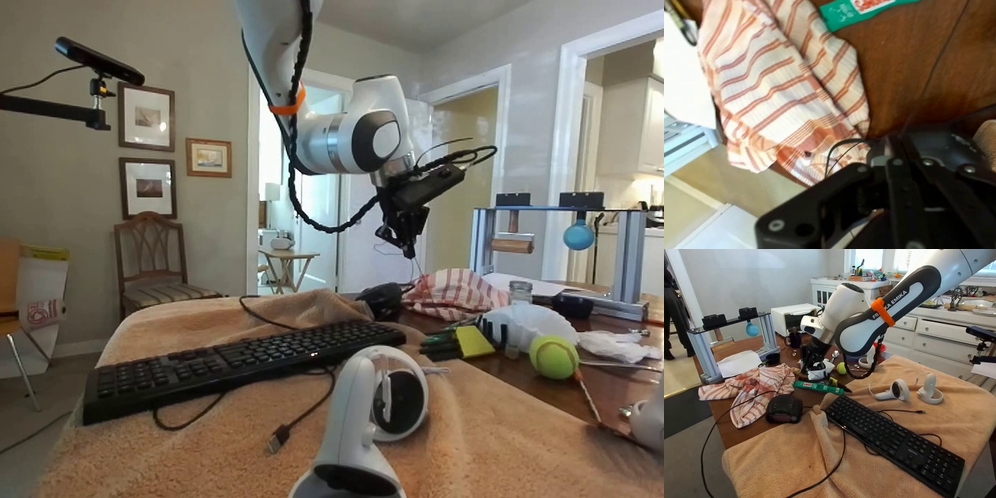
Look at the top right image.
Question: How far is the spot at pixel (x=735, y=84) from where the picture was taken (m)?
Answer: That's 0.375 metres.

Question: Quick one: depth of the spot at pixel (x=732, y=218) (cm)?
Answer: Estimated at 287.9 centimetres.

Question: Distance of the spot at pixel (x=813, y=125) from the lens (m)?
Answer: Depth: 0.354 metres.

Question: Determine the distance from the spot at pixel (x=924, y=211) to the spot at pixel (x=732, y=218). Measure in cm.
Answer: My estimate is 316.1 centimetres.

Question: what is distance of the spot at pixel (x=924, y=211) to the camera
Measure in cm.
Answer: Its depth is about 8.5 centimetres.

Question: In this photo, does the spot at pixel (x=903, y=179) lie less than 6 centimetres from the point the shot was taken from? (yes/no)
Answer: no

